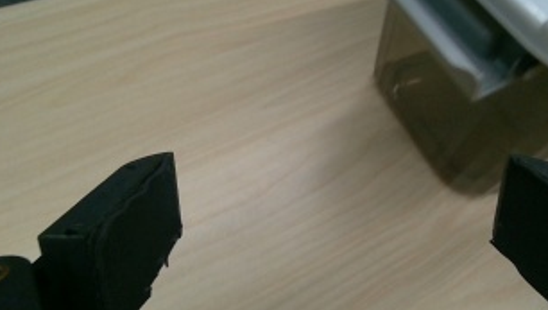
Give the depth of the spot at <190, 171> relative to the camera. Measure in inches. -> about 9.4 in
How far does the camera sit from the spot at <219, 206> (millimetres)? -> about 226 mm
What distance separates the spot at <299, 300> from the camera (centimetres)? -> about 20.0 cm
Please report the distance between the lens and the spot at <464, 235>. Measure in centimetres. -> about 22.1 cm
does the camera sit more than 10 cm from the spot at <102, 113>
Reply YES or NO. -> YES
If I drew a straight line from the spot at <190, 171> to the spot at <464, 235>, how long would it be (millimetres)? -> about 167 mm
